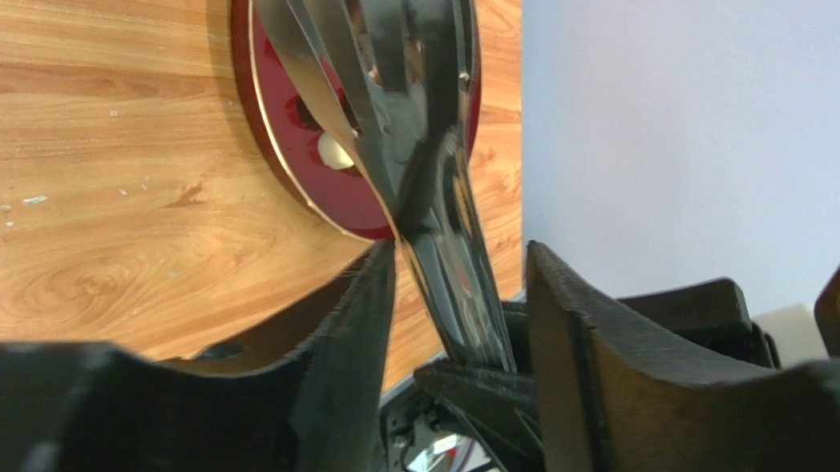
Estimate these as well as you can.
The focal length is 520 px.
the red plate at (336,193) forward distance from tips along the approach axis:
17 centimetres
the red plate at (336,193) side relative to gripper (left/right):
Left
